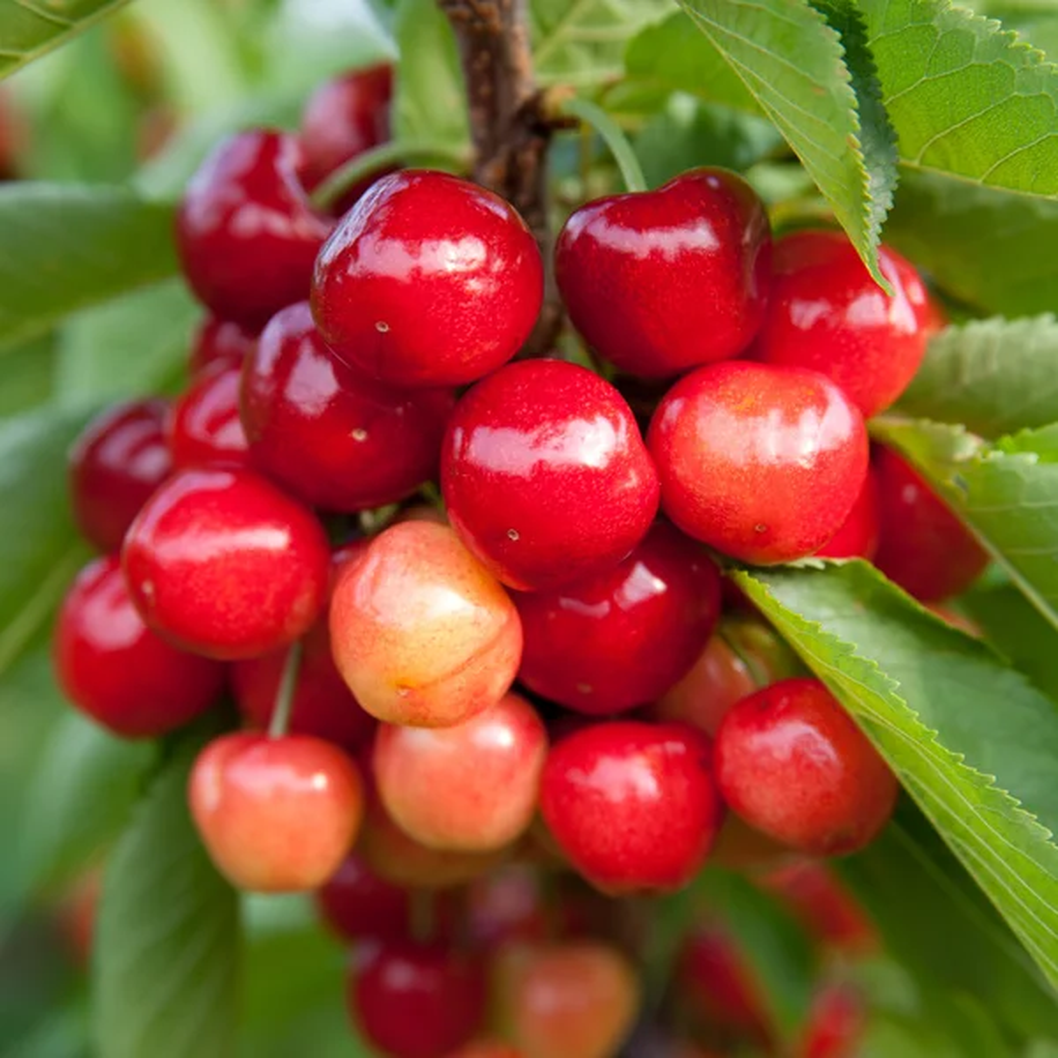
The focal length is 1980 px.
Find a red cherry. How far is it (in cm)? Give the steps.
Pixel: (547, 475)
Opposite edges: (510, 365), (581, 575)
Size in the image = sqrt((581 - 510)^2 + (575 - 365)^2) = 222 px
Actual size ≈ 2.2 cm
Depth = focal length * actual size / size in the image = 1980 * 2.2 / 222 = 19.6 cm
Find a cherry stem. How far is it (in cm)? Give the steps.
Pixel: (385, 163)
Opposite edges: (309, 196), (462, 152)
Size in the image = sqrt((462 - 309)^2 + (196 - 152)^2) = 159 px
Actual size ≈ 2.0 cm
Depth = focal length * actual size / size in the image = 1980 * 2.0 / 159 = 24.9 cm
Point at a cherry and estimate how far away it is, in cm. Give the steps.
Pixel: (427, 281)
Opposite edges: (312, 305), (540, 260)
Size in the image = sqrt((540 - 312)^2 + (305 - 260)^2) = 232 px
Actual size ≈ 2.3 cm
Depth = focal length * actual size / size in the image = 1980 * 2.3 / 232 = 19.6 cm
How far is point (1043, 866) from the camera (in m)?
0.188
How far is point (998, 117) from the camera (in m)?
0.195
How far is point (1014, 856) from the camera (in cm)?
18.9
